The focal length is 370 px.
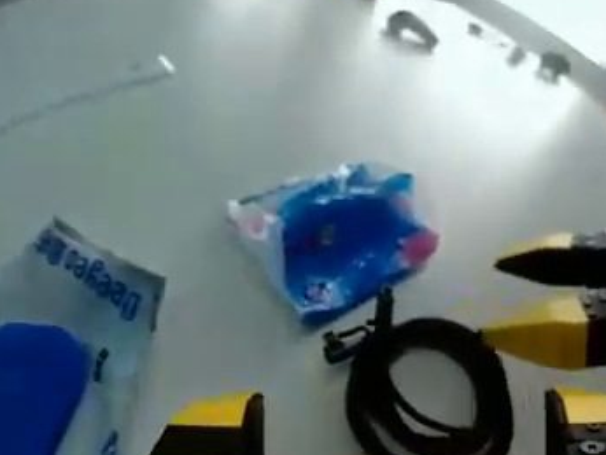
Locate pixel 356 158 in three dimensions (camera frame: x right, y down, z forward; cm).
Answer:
(5.0, -6.6, 35.0)

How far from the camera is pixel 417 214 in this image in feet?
1.028

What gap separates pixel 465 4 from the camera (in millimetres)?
1847

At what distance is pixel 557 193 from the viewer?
421 millimetres

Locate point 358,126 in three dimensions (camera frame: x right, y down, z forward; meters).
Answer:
(0.057, -0.109, 0.392)

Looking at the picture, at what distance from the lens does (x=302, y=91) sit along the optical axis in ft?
1.364

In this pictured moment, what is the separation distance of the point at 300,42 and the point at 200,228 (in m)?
0.404

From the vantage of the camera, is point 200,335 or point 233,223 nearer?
point 200,335

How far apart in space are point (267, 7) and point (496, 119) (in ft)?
1.563

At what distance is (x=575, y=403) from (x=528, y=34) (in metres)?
2.285

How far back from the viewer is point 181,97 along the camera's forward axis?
0.357 meters

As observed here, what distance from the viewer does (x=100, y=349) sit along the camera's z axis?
171 millimetres

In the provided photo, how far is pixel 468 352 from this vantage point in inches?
8.37

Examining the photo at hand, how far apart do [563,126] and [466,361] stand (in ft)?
2.336

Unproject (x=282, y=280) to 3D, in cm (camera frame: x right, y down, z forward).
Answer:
(-1.2, 3.2, 22.2)

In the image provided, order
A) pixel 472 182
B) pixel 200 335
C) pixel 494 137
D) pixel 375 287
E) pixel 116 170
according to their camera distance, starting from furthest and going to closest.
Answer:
1. pixel 494 137
2. pixel 472 182
3. pixel 116 170
4. pixel 375 287
5. pixel 200 335

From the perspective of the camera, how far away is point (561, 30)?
1.501 meters

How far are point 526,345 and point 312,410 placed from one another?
0.115 meters

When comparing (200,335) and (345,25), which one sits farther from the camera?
(345,25)

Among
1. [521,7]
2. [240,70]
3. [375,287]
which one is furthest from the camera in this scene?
[521,7]

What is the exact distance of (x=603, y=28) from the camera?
1.310 metres

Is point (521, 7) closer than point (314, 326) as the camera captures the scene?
No

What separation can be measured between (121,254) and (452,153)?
0.362 meters
